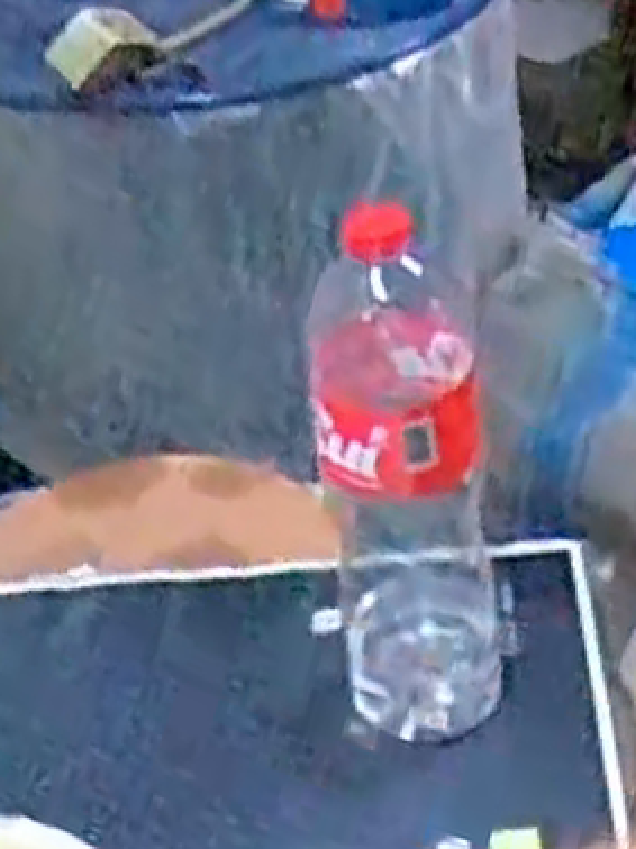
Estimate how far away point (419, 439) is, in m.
0.859
